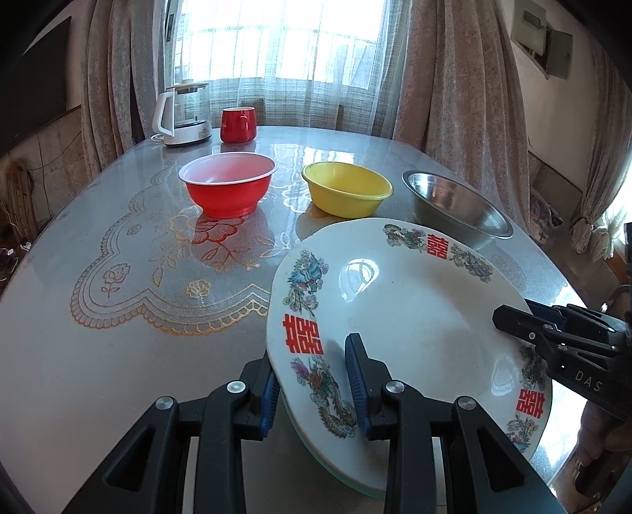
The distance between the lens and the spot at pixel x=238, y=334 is 15.9 cm.
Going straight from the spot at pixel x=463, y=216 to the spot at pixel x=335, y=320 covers 31.3 cm.
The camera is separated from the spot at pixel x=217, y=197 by 22.1 cm.
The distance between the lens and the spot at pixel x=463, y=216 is 32.1 cm.
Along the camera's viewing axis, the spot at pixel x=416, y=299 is 17.3 cm out.
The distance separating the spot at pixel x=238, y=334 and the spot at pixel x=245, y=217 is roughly 15.3 cm.
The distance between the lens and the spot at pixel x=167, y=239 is 22.2 cm.
